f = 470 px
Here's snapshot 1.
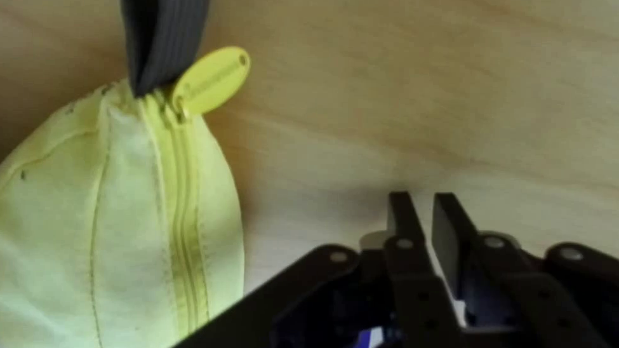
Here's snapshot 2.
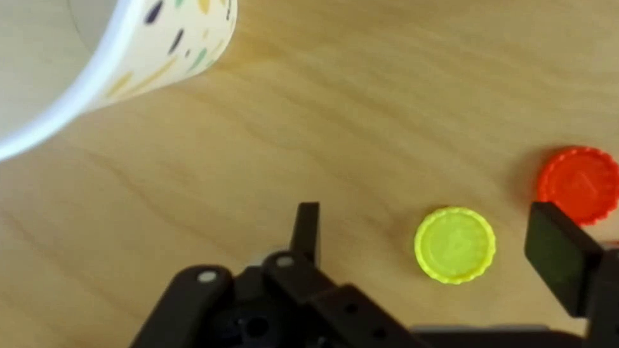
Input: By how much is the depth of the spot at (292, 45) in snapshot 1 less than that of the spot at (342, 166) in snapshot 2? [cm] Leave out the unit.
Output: 4.5
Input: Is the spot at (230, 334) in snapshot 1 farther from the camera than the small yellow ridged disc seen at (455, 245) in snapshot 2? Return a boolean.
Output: False
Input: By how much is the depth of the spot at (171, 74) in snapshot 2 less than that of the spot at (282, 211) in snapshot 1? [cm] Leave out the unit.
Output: 5.4
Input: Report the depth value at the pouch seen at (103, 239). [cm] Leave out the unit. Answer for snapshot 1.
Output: 14.0
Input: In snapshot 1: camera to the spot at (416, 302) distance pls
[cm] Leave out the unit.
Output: 9.4
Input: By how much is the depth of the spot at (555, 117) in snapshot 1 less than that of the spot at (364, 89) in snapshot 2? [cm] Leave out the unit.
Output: 2.9
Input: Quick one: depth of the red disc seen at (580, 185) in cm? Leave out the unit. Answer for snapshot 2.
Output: 17.5
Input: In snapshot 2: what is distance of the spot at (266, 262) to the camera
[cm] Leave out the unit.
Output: 12.0
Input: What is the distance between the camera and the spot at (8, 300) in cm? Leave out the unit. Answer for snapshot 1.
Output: 16.7
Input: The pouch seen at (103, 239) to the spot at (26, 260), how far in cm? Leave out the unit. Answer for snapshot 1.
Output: 3.3
